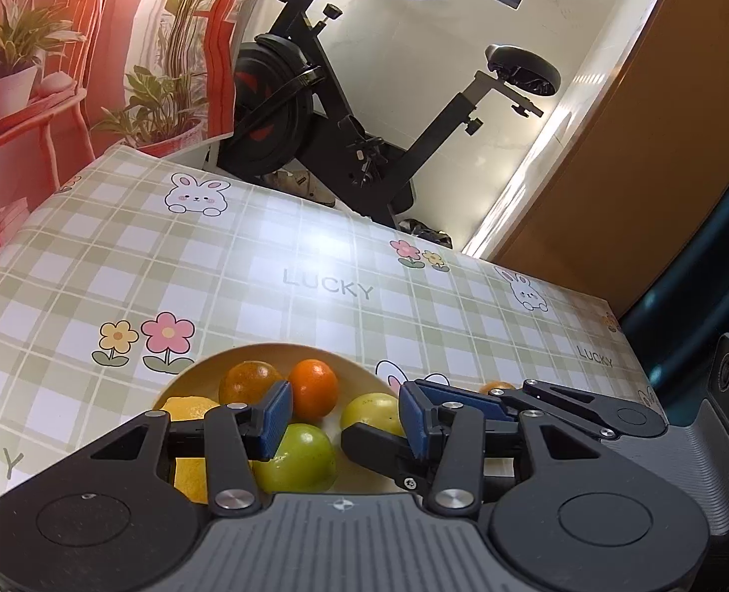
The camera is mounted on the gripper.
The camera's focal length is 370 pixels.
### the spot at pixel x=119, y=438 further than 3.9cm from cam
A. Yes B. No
A.

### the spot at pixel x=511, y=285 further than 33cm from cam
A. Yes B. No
A.

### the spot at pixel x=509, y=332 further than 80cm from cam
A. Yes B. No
B.

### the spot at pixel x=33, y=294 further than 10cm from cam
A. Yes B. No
A.

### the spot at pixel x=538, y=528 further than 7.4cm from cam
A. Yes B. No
B.

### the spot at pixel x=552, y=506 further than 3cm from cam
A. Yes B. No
A.

